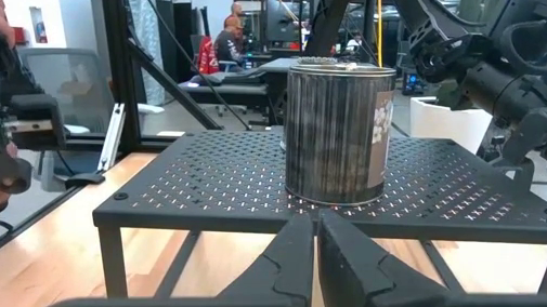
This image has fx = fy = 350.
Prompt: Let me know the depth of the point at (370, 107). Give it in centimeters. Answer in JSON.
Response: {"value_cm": 22.5}

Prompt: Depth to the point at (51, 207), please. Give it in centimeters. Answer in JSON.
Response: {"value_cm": 53.5}

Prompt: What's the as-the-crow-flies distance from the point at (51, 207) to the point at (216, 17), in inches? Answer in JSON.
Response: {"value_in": 197.1}

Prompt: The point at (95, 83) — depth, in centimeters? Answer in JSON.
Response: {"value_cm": 109.2}

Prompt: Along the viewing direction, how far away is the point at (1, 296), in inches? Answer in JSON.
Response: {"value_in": 13.7}

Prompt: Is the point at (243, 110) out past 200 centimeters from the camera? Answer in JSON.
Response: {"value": false}

